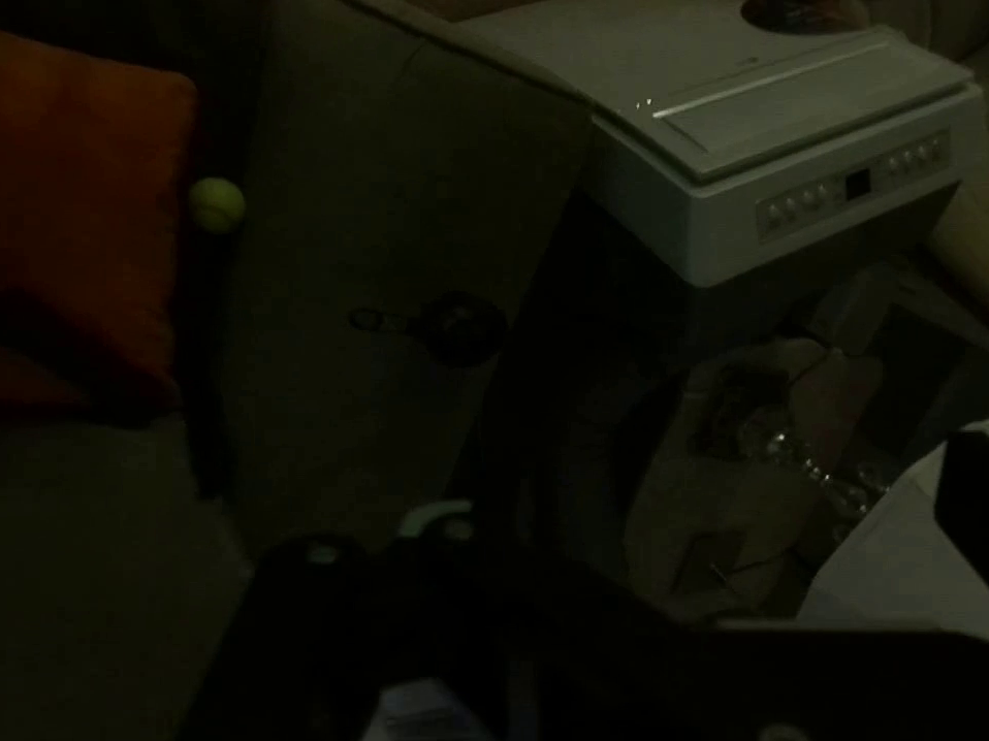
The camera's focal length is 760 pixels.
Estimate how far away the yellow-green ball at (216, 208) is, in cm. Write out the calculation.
True size ≈ 6.2 cm
Edges: (216, 178), (216, 233)
Size in the image = 233 - 178 = 55 px
Depth = focal length * true size / size in the image = 760 * 6.2 / 55 = 85.7 cm
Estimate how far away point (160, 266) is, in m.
0.796
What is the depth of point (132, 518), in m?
0.772
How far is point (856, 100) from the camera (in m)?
0.890
